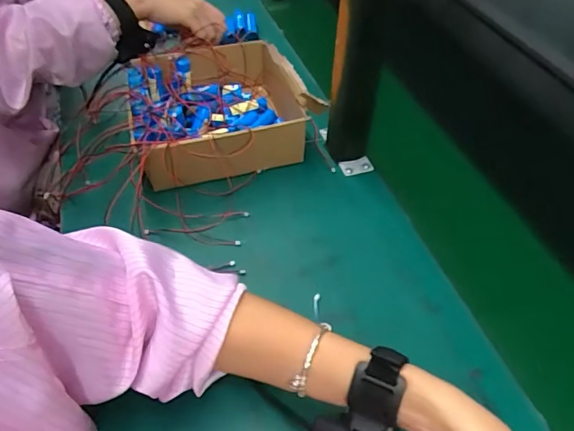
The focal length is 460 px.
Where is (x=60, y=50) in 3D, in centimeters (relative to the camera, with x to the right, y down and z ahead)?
(-28.0, -20.4, 57.1)

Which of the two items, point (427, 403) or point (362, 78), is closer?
point (427, 403)

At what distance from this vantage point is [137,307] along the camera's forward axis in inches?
12.66

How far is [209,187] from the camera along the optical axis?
0.57 metres

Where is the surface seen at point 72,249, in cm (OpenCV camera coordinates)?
(-13.6, 2.2, 29.2)

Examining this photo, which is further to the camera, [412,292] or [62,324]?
[412,292]

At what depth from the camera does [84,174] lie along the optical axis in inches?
22.58

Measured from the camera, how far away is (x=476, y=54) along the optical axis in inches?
59.86

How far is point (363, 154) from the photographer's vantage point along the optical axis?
23.70 inches

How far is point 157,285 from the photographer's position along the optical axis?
319mm

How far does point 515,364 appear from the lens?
19.46 inches

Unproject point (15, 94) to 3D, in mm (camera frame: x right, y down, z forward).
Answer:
(-331, -147, 563)

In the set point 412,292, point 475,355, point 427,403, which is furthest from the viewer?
point 412,292

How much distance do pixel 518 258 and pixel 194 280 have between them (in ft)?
1.16

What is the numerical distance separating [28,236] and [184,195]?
284 millimetres

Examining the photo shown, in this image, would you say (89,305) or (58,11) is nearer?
(89,305)

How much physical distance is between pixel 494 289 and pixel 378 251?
133 millimetres

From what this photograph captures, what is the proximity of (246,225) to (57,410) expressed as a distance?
0.31 metres

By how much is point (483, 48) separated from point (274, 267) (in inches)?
52.60

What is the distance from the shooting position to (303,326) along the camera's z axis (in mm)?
349

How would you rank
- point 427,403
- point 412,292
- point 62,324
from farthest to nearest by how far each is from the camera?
1. point 412,292
2. point 427,403
3. point 62,324

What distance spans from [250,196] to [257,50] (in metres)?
0.24

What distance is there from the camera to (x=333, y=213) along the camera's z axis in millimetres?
548
